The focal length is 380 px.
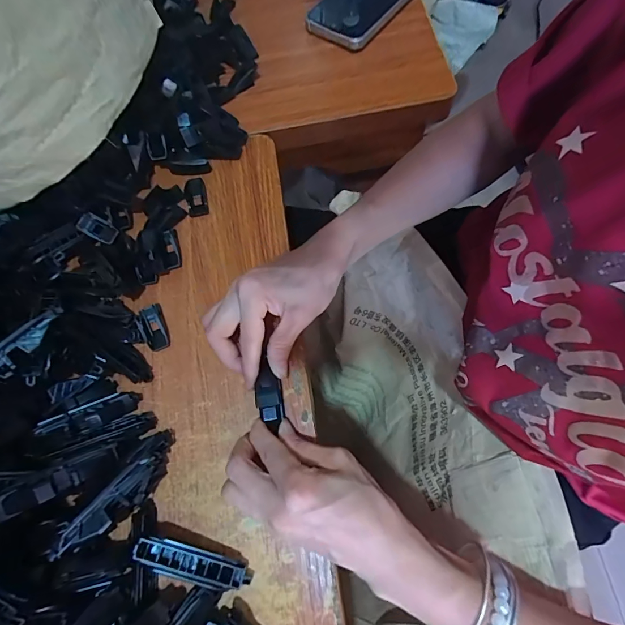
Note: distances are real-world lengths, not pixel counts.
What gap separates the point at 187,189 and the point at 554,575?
1.445ft

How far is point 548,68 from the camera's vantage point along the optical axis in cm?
23.6

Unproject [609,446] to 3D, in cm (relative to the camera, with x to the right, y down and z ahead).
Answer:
(16.7, 7.5, 21.4)

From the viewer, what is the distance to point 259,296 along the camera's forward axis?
27.1 cm

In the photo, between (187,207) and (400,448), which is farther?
(400,448)

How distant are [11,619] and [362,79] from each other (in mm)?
526

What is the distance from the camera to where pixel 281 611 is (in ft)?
0.86

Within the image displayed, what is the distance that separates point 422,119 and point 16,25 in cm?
37.0

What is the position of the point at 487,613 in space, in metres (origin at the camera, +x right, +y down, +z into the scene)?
(0.099, 0.171, 0.217)

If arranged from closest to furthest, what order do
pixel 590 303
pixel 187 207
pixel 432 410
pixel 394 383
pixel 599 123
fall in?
pixel 599 123, pixel 590 303, pixel 187 207, pixel 432 410, pixel 394 383

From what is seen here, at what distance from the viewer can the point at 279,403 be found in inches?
11.55

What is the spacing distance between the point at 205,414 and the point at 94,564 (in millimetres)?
116

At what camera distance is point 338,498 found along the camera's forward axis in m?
0.23

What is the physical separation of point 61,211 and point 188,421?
0.751ft

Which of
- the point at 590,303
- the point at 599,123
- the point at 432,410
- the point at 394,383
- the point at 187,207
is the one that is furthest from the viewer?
the point at 394,383

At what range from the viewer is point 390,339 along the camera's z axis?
493 millimetres

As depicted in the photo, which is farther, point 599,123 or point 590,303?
point 590,303

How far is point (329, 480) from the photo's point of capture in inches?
9.26

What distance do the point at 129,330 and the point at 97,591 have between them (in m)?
0.18

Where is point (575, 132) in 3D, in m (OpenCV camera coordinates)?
(0.146, -0.100, 0.213)

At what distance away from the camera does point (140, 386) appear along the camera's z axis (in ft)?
1.05

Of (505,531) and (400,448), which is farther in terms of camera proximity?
(400,448)

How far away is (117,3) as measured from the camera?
0.33m
